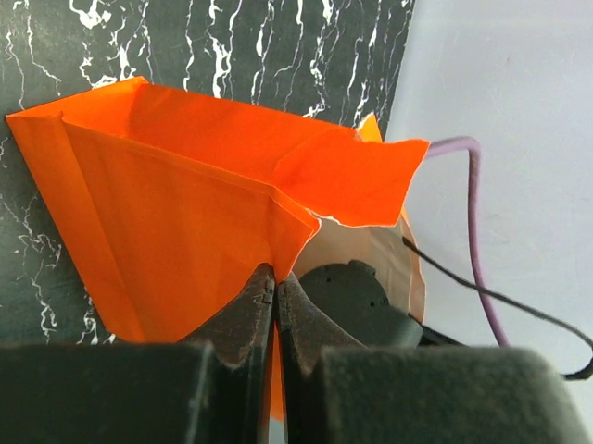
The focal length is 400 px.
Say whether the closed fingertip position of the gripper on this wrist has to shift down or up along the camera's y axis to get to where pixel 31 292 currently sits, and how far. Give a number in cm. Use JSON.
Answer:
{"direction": "down", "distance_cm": 3.8}

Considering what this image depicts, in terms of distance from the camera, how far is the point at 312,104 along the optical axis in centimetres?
52.7

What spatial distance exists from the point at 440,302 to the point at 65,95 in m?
0.662

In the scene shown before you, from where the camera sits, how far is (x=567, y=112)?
59.5 cm

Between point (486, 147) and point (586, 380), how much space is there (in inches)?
15.09

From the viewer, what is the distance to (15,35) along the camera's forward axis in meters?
0.256

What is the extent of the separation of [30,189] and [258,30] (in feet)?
0.887

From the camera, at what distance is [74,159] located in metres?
0.222

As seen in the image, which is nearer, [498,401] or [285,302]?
[498,401]

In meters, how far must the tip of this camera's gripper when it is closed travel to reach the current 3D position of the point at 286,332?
0.064

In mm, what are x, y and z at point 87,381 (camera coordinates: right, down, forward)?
(-16, 13, 31)

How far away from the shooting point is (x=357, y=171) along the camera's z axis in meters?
0.184

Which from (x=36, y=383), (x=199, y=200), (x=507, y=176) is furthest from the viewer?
(x=507, y=176)

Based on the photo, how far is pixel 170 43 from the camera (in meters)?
0.345

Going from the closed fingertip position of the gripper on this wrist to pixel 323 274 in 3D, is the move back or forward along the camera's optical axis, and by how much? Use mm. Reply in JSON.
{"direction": "forward", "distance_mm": 76}

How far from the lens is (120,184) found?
202 mm

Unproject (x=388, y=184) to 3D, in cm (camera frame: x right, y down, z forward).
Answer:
(4.0, -1.6, 17.5)

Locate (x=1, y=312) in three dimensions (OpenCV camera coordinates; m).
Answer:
(-0.227, 0.070, 0.296)

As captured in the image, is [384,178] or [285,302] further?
[384,178]

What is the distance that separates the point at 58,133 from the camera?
224mm

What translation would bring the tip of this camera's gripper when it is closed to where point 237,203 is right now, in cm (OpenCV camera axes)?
(-1.5, -2.6, 0.6)

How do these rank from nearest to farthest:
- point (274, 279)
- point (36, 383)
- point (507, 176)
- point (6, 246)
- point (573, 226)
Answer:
point (36, 383) < point (274, 279) < point (6, 246) < point (573, 226) < point (507, 176)

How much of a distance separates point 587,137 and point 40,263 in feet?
2.280

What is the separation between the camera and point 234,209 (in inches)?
6.18

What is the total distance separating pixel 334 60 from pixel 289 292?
0.492 metres

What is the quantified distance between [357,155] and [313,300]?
0.265ft

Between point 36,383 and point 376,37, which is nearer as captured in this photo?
point 36,383
